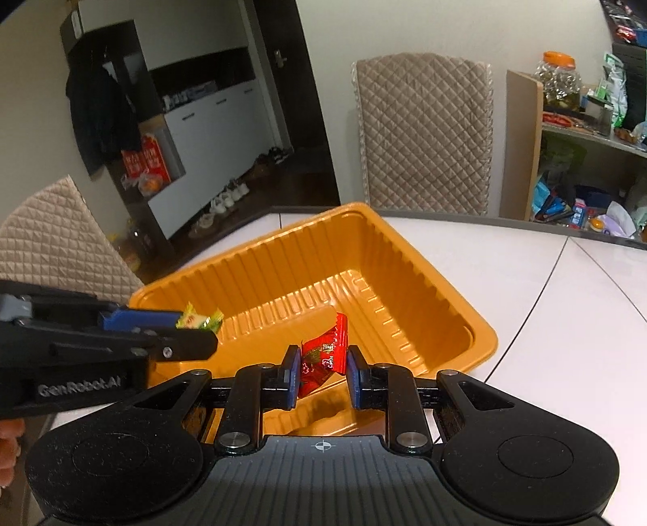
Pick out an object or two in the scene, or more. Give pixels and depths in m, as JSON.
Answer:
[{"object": "red packet", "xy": [323, 356], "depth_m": 0.132}]

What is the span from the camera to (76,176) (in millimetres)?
1443

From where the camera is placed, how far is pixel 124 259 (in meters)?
1.829

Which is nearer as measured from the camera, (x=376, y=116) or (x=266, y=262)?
(x=266, y=262)

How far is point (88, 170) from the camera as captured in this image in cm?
150.0

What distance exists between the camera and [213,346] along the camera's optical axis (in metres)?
0.160

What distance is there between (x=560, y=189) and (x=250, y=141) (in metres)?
2.501

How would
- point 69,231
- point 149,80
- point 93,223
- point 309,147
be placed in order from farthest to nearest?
point 309,147 → point 149,80 → point 93,223 → point 69,231

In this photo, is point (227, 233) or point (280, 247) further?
point (227, 233)

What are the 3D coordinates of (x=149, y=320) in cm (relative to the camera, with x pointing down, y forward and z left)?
(2.5, 16.1, 10.5)

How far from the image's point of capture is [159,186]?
1.866m

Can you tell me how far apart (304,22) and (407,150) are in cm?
67.3

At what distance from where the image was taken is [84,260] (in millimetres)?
678

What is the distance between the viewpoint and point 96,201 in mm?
1638

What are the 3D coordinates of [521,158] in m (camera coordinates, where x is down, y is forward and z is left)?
(-0.364, 0.715, -0.597)

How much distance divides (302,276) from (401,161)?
0.750 m

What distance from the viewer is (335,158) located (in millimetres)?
1274

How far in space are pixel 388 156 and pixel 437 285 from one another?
0.823 m
